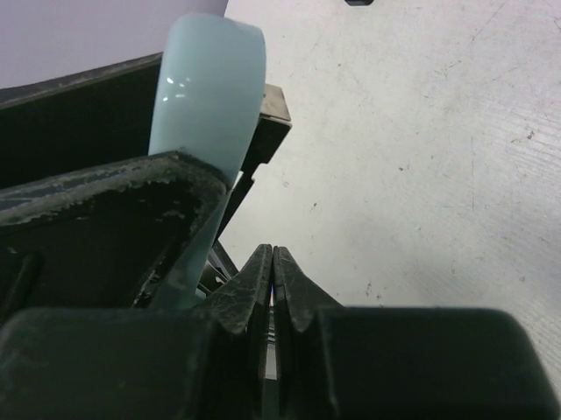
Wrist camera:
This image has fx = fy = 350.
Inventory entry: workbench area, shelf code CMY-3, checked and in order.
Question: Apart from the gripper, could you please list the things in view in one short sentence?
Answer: There is a black object with a pale blue-green strip over it, a pale speckled surface, and a small dark item at the top edge.

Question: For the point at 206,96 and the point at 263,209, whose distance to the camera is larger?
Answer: The point at 263,209

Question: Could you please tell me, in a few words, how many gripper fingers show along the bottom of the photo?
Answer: Two gripper fingers.

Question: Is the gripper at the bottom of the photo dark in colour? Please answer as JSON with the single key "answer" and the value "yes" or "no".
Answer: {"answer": "yes"}

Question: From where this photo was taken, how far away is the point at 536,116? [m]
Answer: 0.195 m

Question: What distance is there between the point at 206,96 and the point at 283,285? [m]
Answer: 0.058 m

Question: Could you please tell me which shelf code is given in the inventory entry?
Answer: The shelf code is CMY-3.

